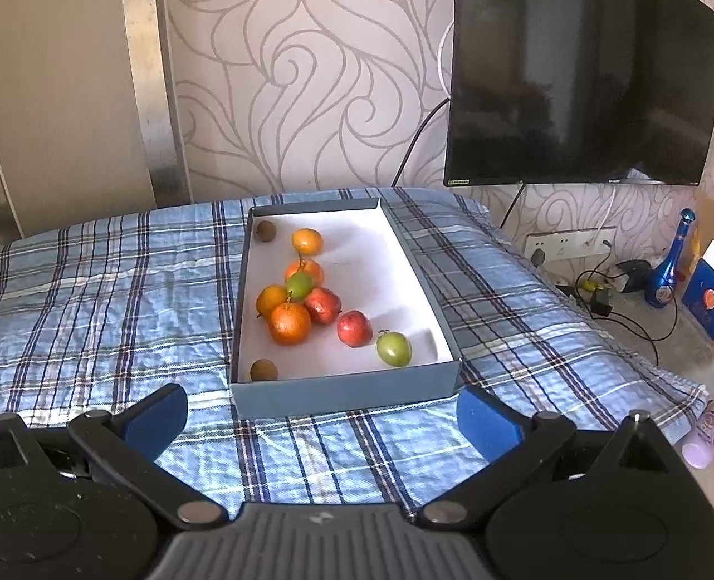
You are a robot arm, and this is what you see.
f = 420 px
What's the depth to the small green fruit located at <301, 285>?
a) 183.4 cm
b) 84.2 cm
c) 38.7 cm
c
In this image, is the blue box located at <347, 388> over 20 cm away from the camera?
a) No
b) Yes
b
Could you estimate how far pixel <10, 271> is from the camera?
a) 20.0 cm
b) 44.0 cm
b
